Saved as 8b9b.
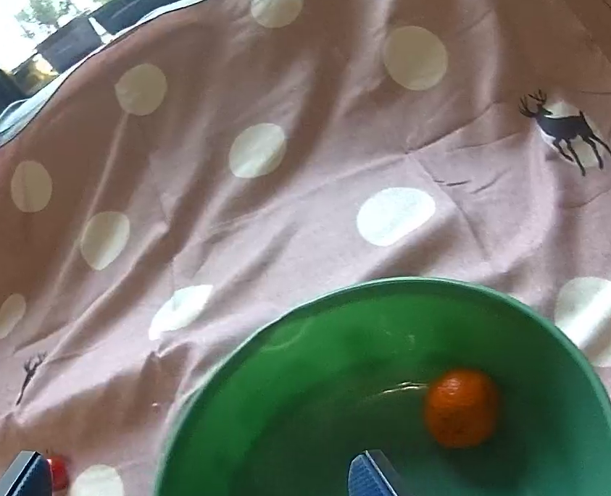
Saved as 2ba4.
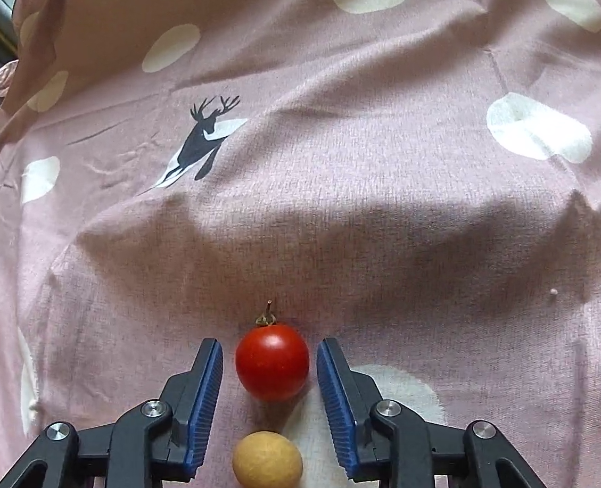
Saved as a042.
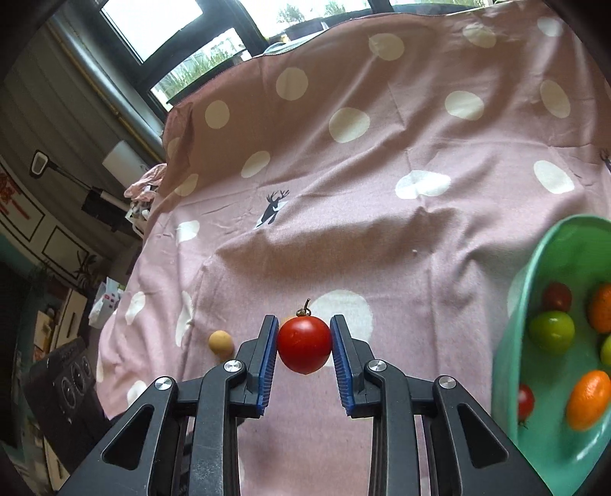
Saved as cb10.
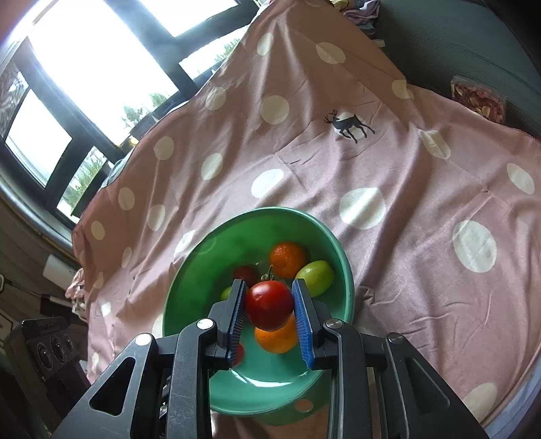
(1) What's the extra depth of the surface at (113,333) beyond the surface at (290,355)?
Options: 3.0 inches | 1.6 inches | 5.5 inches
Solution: 5.5 inches
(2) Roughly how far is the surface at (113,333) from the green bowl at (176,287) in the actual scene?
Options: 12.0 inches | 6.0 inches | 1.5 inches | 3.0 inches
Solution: 12.0 inches
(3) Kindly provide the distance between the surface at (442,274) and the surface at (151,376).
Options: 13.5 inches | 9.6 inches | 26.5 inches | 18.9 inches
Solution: 9.6 inches
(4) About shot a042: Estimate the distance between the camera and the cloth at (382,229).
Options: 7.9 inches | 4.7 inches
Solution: 7.9 inches
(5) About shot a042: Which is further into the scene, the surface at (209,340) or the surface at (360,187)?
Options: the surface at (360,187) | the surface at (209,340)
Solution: the surface at (360,187)
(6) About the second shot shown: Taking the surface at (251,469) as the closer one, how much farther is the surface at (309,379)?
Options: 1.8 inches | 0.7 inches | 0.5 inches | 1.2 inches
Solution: 1.2 inches
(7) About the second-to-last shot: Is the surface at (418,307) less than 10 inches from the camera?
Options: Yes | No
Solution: Yes
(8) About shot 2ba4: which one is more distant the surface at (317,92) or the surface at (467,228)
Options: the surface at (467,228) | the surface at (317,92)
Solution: the surface at (317,92)
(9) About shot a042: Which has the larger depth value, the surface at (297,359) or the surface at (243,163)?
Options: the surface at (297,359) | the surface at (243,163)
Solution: the surface at (243,163)
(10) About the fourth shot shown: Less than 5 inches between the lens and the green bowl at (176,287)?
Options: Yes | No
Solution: No
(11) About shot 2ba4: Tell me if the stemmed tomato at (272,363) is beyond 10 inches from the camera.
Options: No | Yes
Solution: No
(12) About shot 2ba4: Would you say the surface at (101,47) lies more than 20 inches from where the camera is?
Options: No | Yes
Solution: No
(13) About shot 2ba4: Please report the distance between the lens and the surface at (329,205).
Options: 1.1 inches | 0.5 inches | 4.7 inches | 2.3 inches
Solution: 4.7 inches
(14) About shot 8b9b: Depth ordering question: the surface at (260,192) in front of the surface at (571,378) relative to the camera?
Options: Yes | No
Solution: No
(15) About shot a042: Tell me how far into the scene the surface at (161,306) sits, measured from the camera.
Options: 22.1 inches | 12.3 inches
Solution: 12.3 inches
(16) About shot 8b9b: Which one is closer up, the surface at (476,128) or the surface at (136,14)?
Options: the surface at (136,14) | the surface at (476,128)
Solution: the surface at (476,128)
